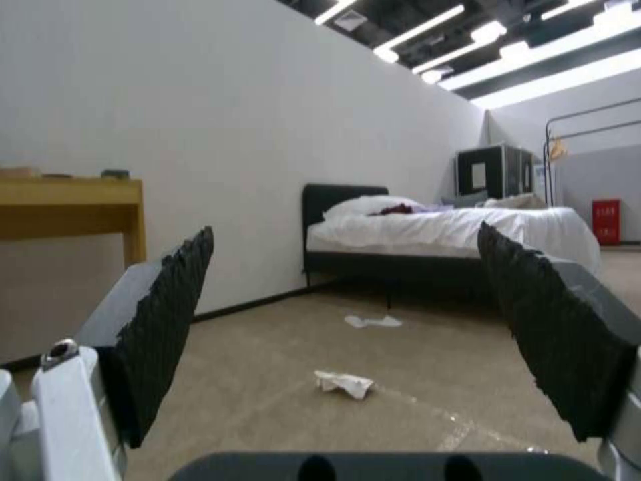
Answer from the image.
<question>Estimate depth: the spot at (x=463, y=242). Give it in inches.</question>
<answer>Roughly 82.7 in.</answer>
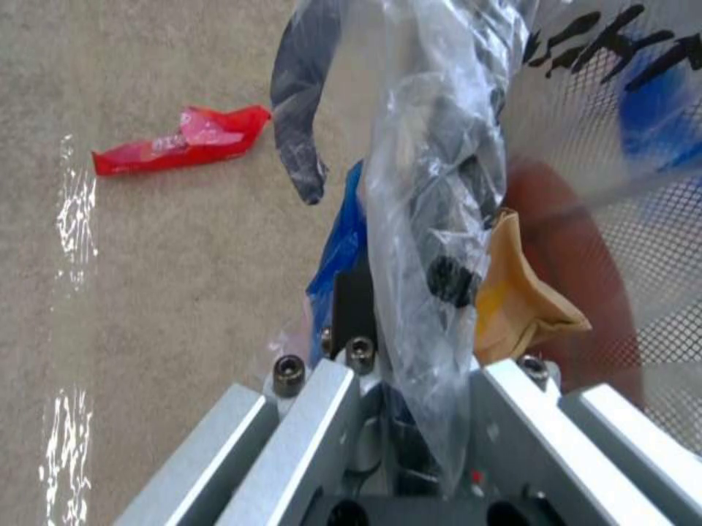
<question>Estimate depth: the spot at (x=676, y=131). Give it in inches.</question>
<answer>Roughly 6.3 in.</answer>
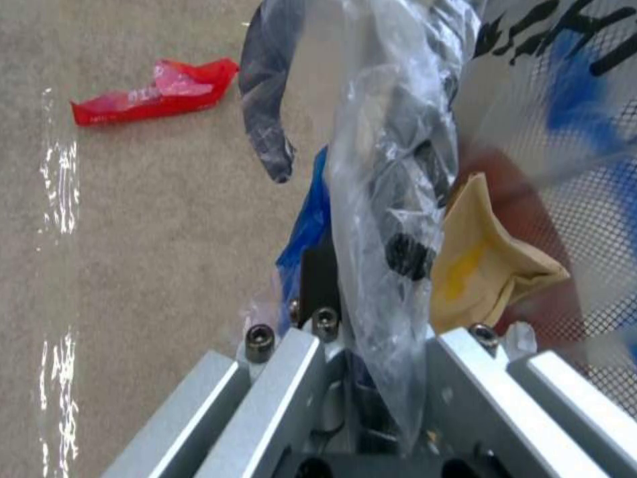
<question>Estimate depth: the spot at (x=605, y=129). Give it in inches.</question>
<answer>Roughly 6.6 in.</answer>
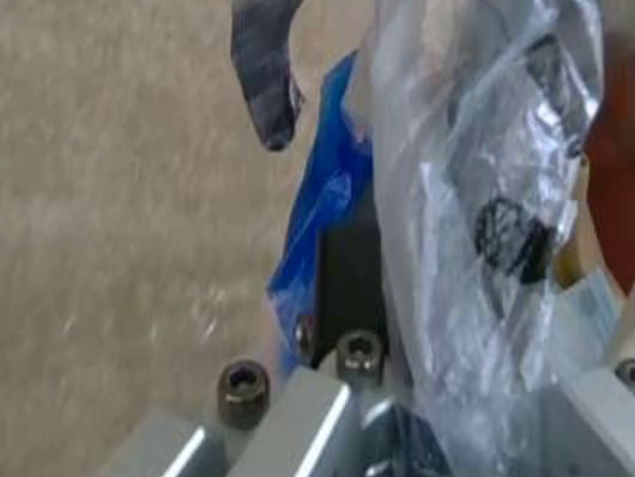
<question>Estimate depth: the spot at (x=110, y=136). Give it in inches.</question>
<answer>Roughly 20.4 in.</answer>
